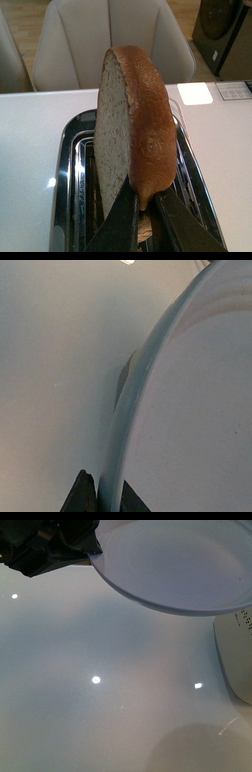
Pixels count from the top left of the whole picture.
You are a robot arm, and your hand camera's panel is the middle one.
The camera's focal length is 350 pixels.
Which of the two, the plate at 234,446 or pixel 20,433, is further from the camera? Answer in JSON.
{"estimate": "pixel 20,433"}
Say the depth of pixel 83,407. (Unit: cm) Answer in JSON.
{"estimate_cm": 45.6}
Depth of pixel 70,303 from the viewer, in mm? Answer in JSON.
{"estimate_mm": 477}
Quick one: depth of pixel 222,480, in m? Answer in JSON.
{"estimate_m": 0.145}
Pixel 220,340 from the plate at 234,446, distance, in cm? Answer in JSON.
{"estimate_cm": 4.3}
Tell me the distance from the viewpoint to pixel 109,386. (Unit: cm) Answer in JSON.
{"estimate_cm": 49.1}
